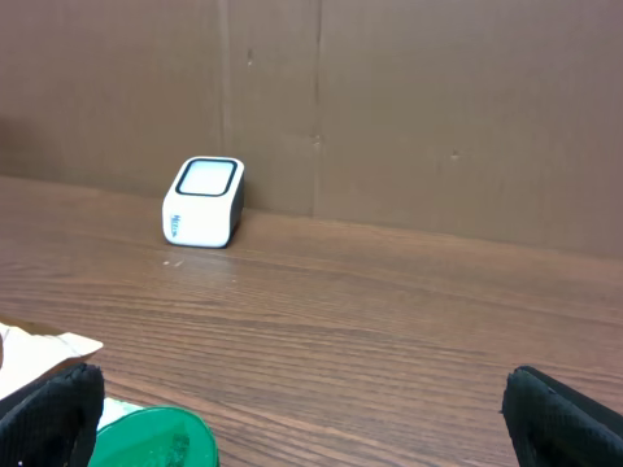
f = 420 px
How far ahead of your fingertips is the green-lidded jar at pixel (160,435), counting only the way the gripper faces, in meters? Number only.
0.069
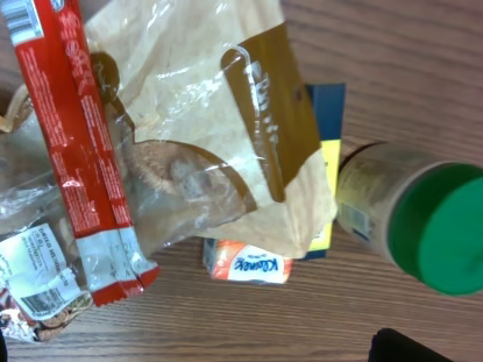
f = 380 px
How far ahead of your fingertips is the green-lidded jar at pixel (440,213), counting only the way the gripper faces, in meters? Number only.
0.089
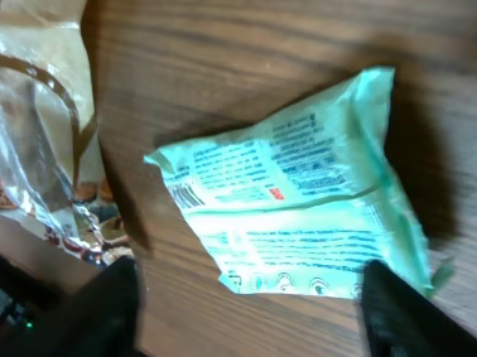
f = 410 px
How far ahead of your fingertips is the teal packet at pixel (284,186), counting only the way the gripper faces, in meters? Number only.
0.043
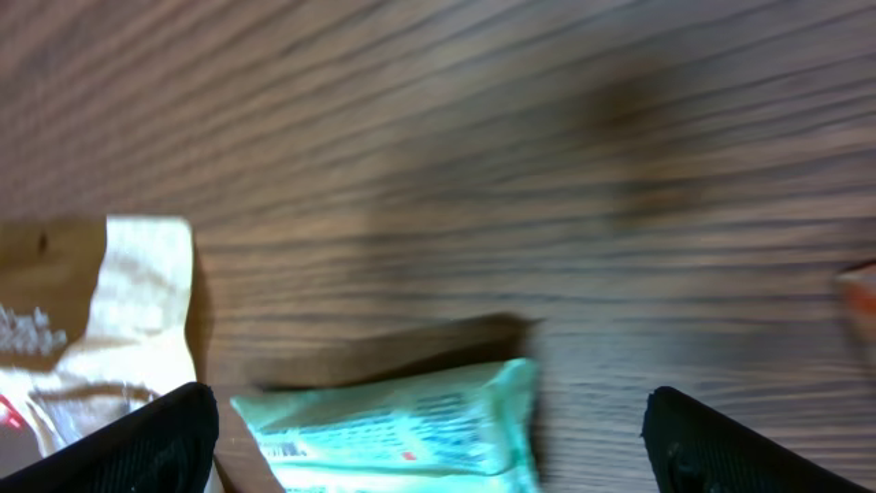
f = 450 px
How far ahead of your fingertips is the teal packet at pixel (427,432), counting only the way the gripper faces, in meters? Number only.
0.034
